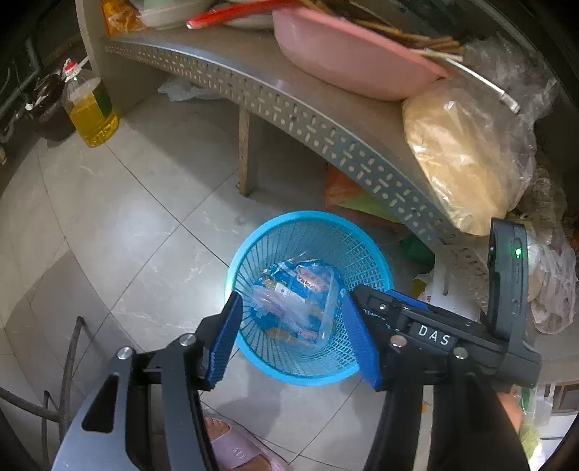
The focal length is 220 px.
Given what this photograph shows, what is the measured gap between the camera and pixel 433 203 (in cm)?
18.7

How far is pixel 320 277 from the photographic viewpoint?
434 mm

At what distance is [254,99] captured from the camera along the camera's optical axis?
214mm

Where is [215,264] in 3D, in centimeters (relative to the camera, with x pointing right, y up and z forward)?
(-16.8, -4.5, 48.5)

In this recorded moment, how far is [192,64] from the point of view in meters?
0.206

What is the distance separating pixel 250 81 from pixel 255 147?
0.169 m

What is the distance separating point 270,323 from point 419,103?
43.4cm

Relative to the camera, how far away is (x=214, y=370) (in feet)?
0.222

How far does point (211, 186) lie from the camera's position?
535 millimetres

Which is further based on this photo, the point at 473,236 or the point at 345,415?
the point at 345,415

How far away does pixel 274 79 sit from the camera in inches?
7.74

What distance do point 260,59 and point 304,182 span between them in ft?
1.255

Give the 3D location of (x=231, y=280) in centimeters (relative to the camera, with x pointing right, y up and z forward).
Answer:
(-7.8, -4.8, 28.8)

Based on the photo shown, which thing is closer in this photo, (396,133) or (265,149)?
(396,133)

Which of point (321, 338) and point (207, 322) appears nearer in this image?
point (207, 322)

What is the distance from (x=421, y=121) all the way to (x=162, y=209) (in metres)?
0.563

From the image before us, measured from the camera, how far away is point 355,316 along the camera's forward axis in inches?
3.98
